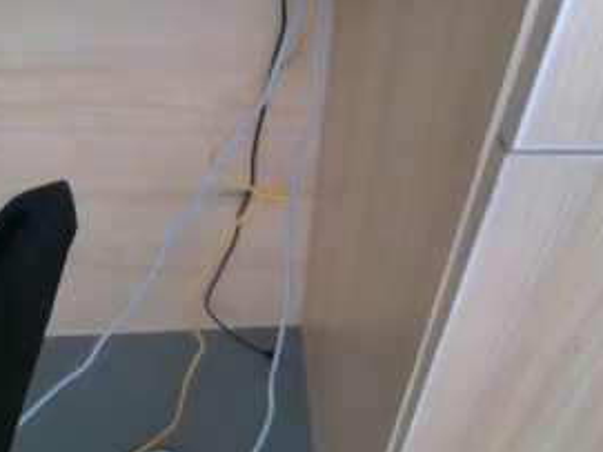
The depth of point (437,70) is 44.7cm.
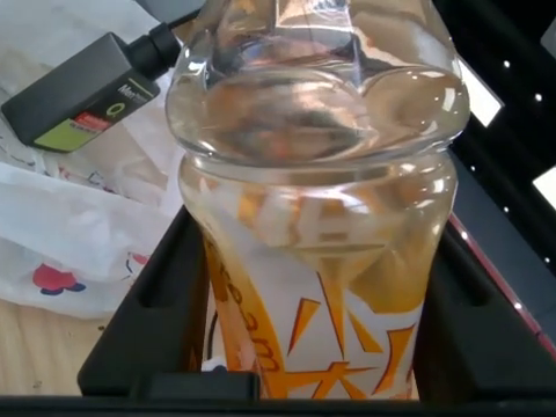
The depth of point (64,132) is 27.9cm.
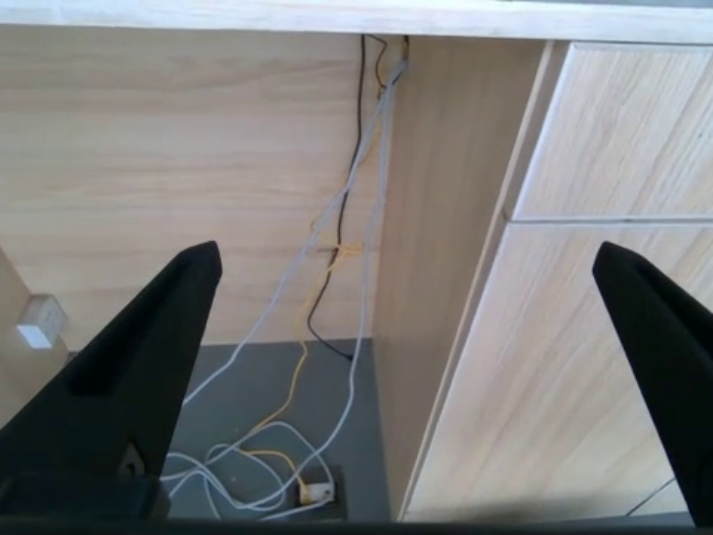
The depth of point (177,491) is 97.0cm.
